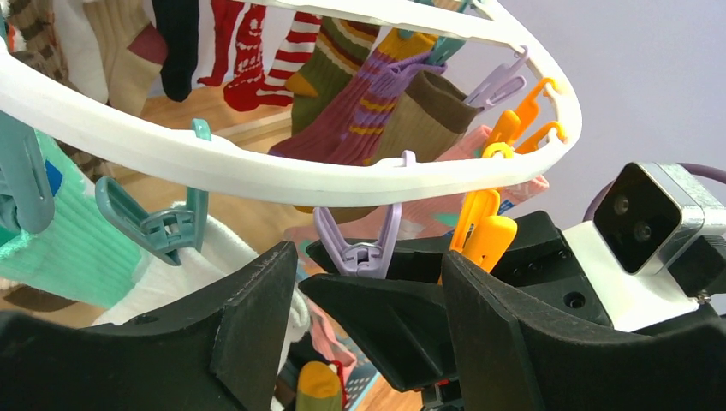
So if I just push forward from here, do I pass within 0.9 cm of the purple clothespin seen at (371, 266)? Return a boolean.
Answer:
false
